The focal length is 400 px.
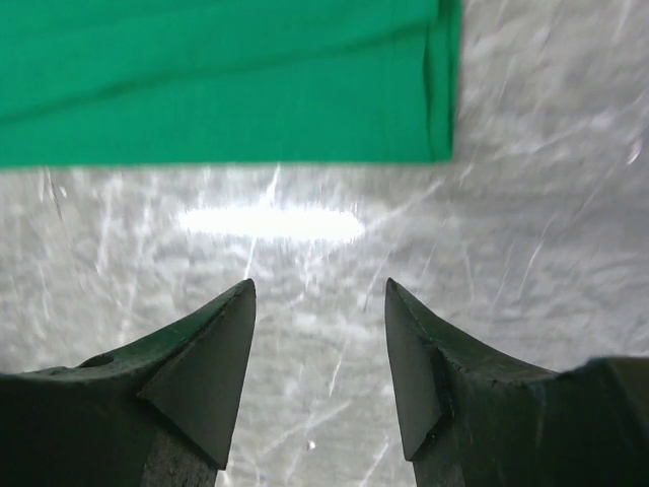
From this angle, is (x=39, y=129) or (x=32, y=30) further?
(x=39, y=129)

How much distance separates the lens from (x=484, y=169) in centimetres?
19.4

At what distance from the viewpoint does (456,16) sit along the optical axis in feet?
0.58

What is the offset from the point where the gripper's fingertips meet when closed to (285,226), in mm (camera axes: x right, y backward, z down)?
(-22, -83, -27)

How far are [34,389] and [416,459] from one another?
79 millimetres

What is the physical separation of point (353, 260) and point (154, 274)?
0.458 ft

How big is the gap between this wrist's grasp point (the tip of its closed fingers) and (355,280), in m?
0.09

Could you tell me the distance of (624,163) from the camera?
0.18 metres

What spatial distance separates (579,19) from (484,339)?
160 millimetres

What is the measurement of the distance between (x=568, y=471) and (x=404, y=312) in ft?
0.23

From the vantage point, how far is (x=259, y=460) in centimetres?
30.5

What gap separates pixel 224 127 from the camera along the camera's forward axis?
0.22 meters

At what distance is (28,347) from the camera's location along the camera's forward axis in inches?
13.07

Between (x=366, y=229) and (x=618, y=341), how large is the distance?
14.3 centimetres

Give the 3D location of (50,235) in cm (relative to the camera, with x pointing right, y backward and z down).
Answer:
(-20.3, -28.3, -0.4)

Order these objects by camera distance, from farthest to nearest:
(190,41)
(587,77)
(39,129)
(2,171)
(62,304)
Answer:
1. (62,304)
2. (2,171)
3. (39,129)
4. (190,41)
5. (587,77)

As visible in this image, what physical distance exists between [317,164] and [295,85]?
0.04 metres

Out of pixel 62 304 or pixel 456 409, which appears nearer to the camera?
pixel 456 409

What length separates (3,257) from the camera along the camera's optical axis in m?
0.30

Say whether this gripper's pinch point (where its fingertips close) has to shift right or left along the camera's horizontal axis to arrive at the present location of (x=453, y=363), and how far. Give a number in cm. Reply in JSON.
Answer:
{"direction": "right", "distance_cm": 2.8}

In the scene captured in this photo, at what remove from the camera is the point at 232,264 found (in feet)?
0.82

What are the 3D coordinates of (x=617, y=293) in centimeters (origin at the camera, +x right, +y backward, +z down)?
(14.2, -19.7, 2.6)

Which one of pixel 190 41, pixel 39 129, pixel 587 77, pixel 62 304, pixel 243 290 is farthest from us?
pixel 62 304

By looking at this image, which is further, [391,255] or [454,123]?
[391,255]

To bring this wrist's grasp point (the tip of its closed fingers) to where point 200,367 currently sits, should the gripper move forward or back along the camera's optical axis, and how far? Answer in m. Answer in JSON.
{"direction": "back", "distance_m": 0.060}

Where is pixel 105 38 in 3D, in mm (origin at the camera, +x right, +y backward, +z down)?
(-126, -219, -113)

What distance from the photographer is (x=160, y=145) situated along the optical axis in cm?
23.4
